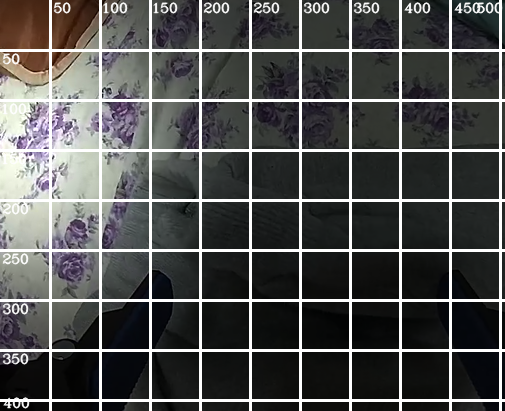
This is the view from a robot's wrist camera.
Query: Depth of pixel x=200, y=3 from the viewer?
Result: 11.0 in
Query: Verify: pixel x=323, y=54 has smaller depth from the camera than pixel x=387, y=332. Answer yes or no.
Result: no
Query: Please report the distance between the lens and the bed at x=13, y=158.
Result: 10.2 in
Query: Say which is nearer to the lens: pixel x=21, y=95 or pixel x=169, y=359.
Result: pixel x=169, y=359
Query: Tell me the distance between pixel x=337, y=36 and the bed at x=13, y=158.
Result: 11.3 in
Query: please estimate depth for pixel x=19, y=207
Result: 9.5 in
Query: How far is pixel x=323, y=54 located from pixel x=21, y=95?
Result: 11.0 in
